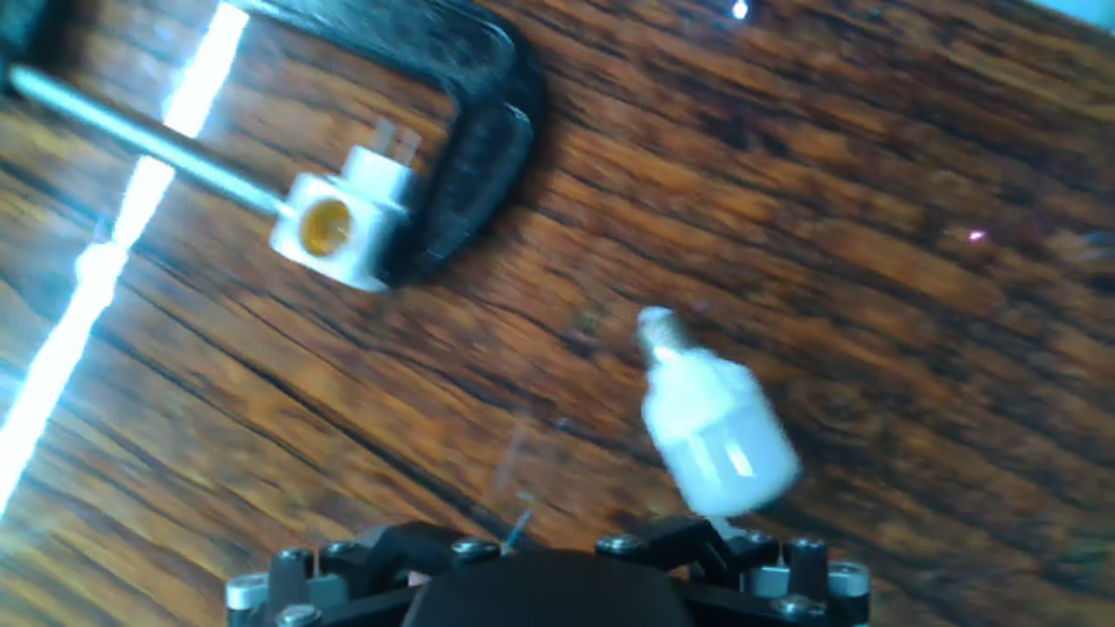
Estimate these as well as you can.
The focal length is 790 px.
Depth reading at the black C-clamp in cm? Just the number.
36.6

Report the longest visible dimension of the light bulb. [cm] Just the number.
9.6

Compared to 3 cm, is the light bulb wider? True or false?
true

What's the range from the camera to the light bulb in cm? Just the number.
32.0

